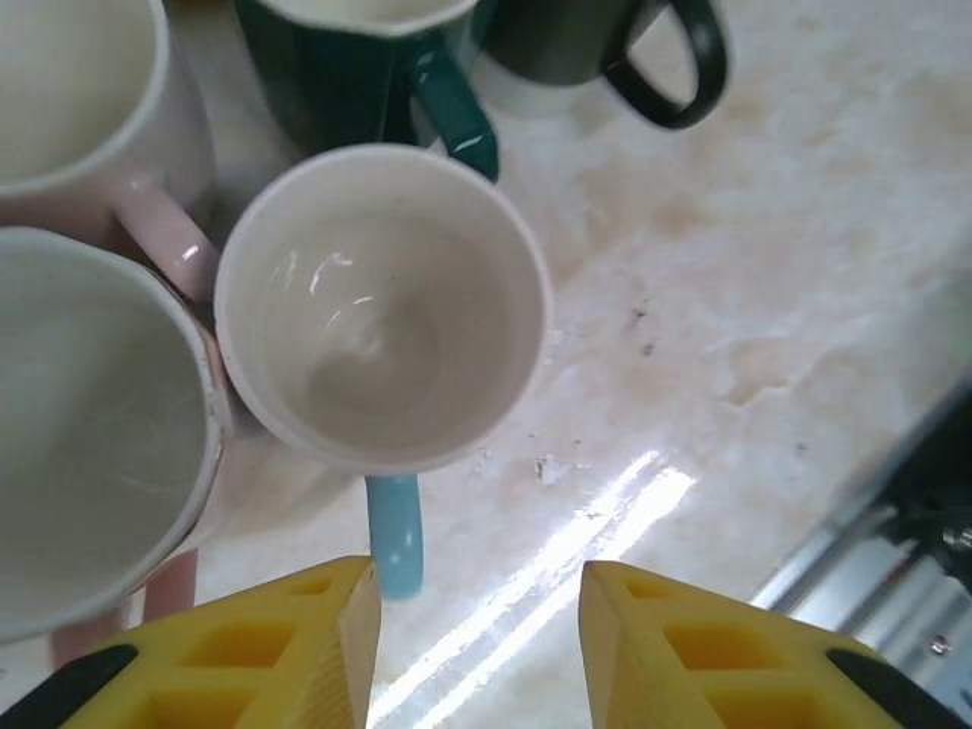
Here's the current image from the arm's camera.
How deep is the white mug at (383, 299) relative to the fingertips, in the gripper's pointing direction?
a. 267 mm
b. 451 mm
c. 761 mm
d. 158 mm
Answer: d. 158 mm
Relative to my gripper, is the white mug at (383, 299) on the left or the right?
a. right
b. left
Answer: b. left
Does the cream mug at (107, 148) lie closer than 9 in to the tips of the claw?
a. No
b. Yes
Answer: b. Yes
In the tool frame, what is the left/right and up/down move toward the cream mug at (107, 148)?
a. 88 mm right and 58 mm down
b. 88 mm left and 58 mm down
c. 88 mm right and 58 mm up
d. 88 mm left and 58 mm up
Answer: d. 88 mm left and 58 mm up
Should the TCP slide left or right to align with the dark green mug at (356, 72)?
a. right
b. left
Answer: b. left
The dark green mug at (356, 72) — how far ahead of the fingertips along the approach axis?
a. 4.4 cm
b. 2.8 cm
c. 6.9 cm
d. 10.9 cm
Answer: d. 10.9 cm
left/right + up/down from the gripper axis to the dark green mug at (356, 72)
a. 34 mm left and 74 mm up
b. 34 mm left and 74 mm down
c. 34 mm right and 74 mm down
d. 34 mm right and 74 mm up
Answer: a. 34 mm left and 74 mm up
